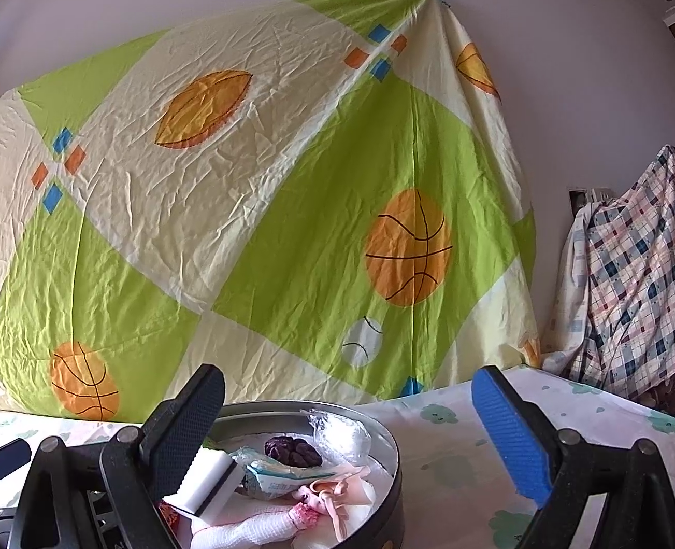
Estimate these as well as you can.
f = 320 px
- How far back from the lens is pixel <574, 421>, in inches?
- Roughly 10.0 in from the viewpoint.
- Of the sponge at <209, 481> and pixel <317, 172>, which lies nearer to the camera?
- The sponge at <209, 481>, it seems.
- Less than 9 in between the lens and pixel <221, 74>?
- no
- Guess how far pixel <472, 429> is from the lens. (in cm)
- 31.4 cm or so.
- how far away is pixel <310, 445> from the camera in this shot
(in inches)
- It's roughly 12.4 in from the lens.
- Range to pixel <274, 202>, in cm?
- 40.4 cm, roughly.
